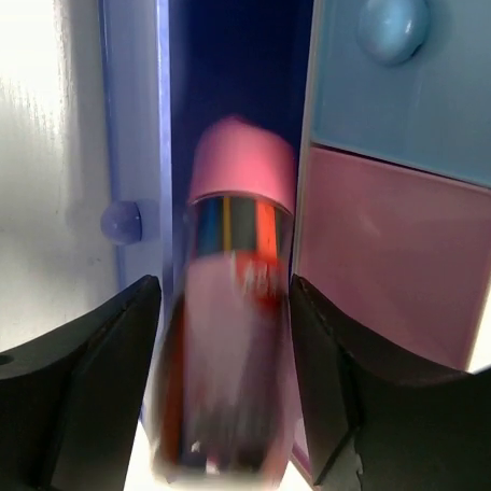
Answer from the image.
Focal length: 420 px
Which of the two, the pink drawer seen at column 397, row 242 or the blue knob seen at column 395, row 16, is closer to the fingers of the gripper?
the pink drawer
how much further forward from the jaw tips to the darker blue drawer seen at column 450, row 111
1.3 centimeters
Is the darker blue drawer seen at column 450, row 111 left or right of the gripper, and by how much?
6.0 centimeters right
